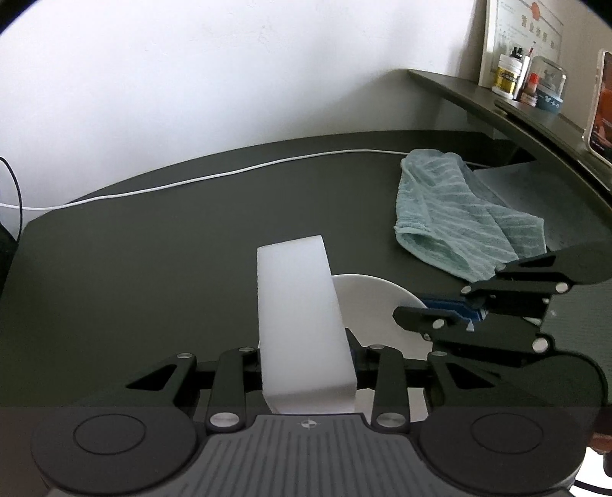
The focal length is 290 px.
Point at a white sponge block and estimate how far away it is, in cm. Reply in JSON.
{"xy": [306, 363], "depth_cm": 9.2}
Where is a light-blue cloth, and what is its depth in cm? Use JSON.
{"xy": [453, 223], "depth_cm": 30.6}
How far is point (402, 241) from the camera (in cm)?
27.7
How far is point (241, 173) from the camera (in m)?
0.353
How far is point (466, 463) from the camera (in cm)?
4.0
